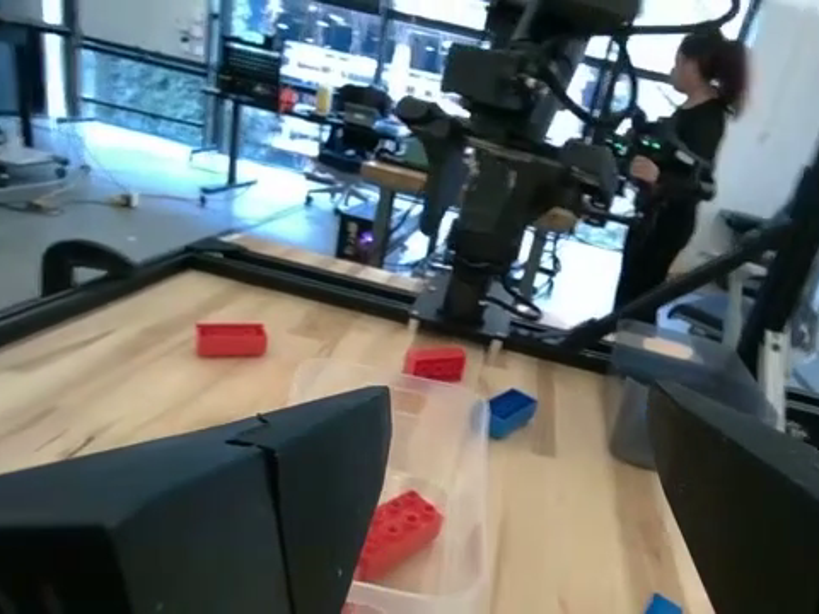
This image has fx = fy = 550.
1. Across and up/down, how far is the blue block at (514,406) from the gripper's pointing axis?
1.3 in right, 8.4 in down.
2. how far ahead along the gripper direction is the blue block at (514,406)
14.8 in.
